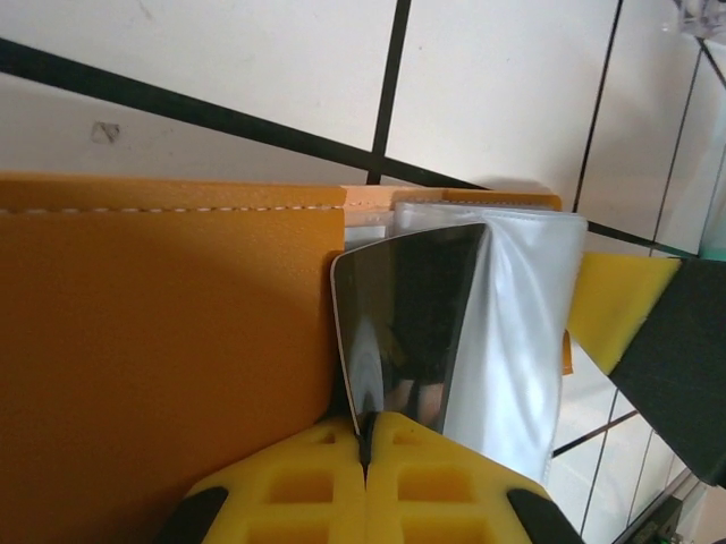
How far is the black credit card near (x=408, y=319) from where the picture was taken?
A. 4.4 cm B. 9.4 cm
B
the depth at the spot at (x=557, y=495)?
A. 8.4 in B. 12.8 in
A
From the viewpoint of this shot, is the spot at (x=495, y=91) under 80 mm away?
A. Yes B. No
B
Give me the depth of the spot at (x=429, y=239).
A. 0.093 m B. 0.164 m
A
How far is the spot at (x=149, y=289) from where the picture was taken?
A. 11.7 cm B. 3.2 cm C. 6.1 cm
C
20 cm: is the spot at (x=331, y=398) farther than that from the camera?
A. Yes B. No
B
